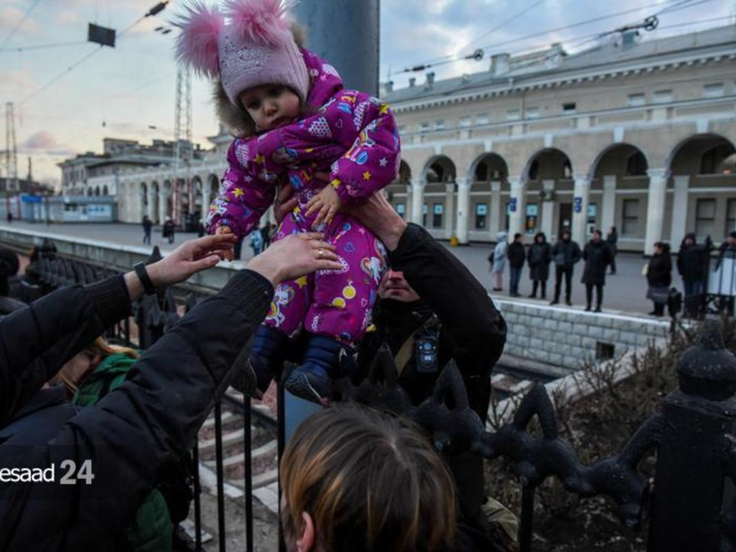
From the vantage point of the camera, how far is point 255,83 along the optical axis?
1860 mm

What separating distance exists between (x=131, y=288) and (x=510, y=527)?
5.32 feet

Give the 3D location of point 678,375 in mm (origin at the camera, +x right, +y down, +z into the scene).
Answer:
(645, 206, 1124)

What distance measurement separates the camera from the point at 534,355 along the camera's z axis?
38.1 ft

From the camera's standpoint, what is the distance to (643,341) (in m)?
9.84

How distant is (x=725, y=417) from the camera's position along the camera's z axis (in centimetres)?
107

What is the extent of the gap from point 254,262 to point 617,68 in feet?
119

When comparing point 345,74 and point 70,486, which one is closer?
point 70,486

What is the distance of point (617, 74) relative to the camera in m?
32.4

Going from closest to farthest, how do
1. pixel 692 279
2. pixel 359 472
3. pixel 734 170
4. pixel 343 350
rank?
pixel 359 472 < pixel 343 350 < pixel 692 279 < pixel 734 170

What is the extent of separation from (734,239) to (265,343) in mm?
16285

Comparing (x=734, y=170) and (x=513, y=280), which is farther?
(x=734, y=170)

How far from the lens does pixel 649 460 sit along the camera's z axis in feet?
12.8

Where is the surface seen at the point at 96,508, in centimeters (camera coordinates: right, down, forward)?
(-56, 48, 107)

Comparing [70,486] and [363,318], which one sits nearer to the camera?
[70,486]

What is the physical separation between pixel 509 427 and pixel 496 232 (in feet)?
120

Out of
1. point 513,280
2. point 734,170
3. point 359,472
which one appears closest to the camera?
point 359,472

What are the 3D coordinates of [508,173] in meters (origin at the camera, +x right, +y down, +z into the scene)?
(9.14, -6.70, 35.01)

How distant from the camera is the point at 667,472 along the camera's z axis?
115 cm

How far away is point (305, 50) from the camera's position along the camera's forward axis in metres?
2.09

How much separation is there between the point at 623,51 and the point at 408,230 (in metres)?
41.7

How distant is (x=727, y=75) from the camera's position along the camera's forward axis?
28.8m

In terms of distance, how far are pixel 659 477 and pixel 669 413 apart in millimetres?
152
